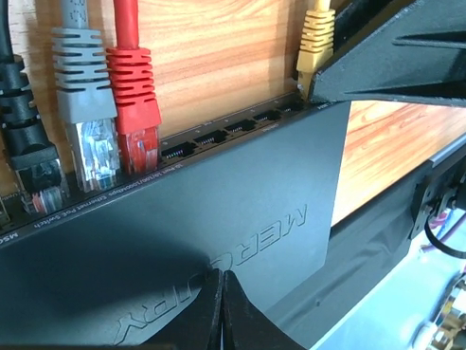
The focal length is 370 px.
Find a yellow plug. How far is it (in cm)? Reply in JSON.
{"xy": [317, 32], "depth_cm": 13.8}
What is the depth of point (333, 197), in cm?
18.6
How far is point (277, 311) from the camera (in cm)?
25.0
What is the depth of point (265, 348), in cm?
7.6
